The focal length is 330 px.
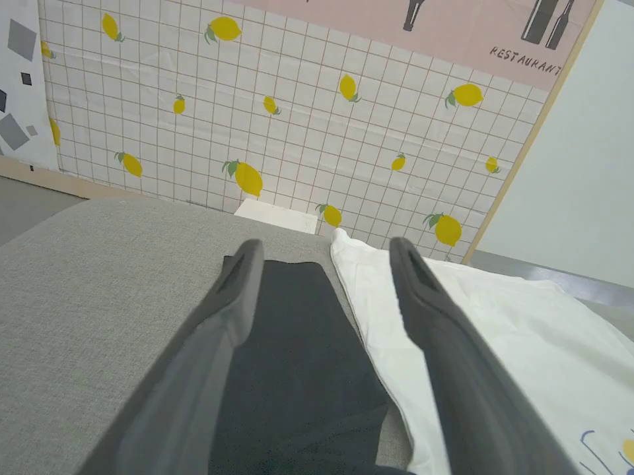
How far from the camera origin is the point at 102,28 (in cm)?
75.1

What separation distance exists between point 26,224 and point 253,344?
98.6 cm

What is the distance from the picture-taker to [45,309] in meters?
0.24

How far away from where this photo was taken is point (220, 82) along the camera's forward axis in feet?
2.63

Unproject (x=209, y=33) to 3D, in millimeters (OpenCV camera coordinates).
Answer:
(-256, -488, 745)

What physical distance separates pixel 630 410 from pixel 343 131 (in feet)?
2.43

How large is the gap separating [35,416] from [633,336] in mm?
612

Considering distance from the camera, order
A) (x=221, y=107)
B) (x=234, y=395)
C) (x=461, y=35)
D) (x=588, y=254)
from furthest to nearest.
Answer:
(x=588, y=254), (x=221, y=107), (x=461, y=35), (x=234, y=395)

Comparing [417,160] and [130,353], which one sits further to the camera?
[417,160]

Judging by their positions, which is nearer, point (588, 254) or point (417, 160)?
point (417, 160)

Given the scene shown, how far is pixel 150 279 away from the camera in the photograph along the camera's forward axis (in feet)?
0.97

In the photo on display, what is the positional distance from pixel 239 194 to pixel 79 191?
0.52 meters

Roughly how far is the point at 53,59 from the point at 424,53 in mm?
941

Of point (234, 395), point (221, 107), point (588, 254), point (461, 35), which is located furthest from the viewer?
point (588, 254)

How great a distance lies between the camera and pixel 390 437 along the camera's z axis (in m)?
0.22

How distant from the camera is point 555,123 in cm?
95.3

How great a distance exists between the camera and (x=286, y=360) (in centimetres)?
24.8

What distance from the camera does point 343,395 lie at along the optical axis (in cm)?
23.5

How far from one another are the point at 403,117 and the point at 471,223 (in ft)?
1.21

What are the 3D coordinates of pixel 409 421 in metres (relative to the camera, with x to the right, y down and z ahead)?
(0.063, 0.125, 0.224)

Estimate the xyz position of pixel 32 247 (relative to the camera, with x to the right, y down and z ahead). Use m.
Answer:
(-0.269, 0.010, 0.297)

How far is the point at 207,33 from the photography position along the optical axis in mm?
745

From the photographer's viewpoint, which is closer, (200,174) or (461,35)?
(461,35)
